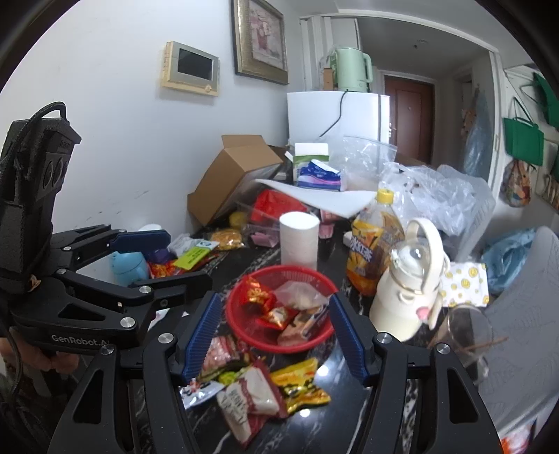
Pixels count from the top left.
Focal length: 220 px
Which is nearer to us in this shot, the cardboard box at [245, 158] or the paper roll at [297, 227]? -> the paper roll
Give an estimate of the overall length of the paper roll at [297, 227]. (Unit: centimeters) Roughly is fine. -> 10 centimeters
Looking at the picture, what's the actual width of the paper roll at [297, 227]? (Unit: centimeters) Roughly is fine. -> 7 centimeters
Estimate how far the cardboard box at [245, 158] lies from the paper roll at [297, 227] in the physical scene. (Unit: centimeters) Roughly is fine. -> 27 centimeters
